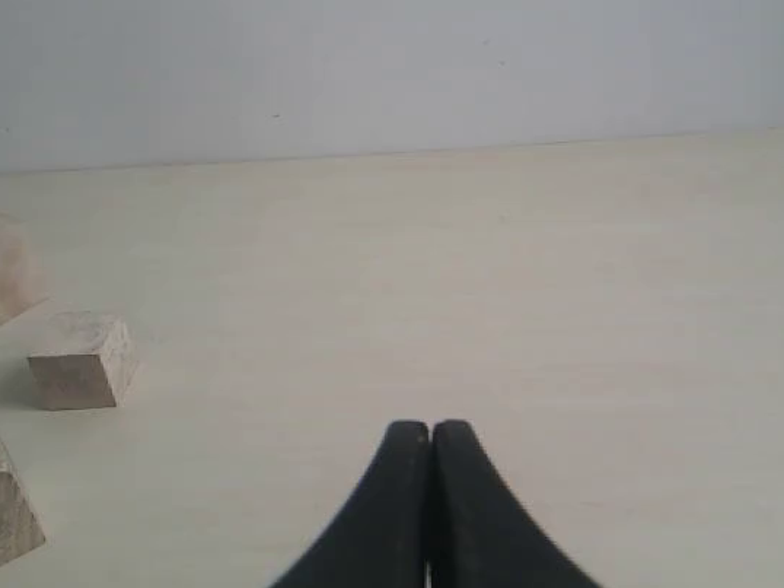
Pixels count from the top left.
### Does the smallest cube seen at (82, 358) appear on the right-hand side relative to the gripper?
no

### camera to the smallest cube seen at (82, 358) distance pls
Give it in m. No need to be exact. Number only.
0.38

